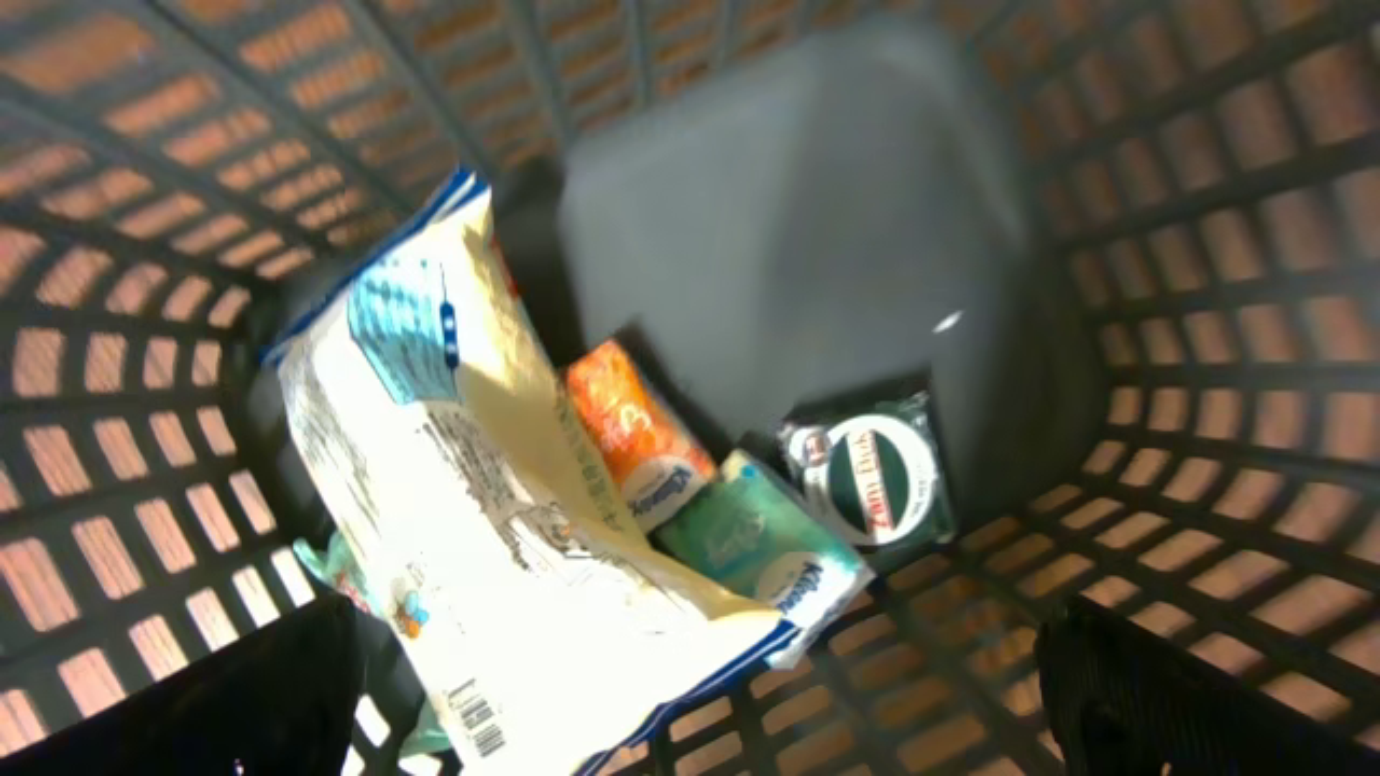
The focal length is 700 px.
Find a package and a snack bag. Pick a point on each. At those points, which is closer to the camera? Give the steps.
Package: at (568, 632), depth: about 22.0 cm
Snack bag: at (658, 462), depth: about 28.7 cm
Compare the depths: 22.0 < 28.7
Answer: package
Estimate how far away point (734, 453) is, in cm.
30.4
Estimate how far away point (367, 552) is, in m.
0.253
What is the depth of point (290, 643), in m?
0.082
